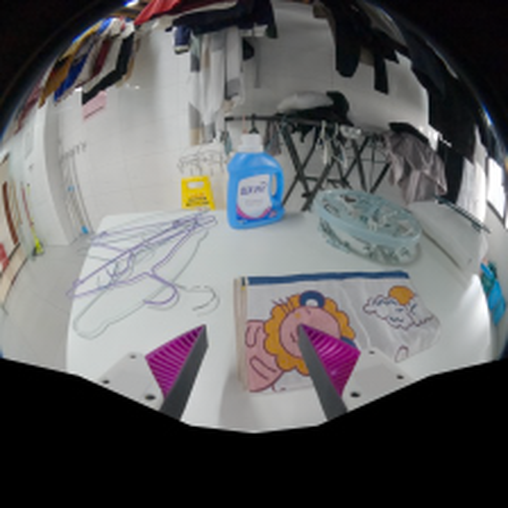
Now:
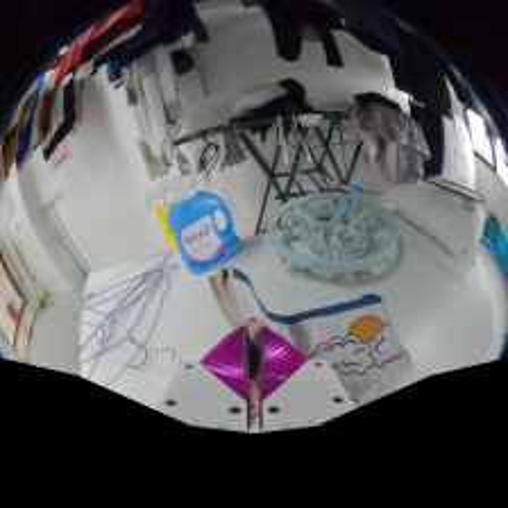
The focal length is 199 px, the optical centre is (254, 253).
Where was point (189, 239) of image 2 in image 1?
[244, 190]
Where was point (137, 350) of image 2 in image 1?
[161, 287]
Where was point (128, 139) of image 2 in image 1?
[169, 107]
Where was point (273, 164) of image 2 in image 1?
[302, 166]
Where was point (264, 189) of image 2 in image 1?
[286, 188]
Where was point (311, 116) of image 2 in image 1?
[351, 129]
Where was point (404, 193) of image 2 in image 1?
[425, 208]
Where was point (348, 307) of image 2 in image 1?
[385, 276]
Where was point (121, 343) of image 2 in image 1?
[140, 278]
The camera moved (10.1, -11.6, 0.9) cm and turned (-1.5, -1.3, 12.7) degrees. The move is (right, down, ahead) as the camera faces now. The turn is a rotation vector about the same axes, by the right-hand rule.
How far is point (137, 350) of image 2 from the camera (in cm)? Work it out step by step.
In image 1: (161, 287)
Lens distortion: too large to triangulate
Depth ≈ 32.3 cm
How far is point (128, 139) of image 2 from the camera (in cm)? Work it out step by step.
In image 1: (169, 107)
Lens distortion: too large to triangulate
Depth ≈ 112.6 cm
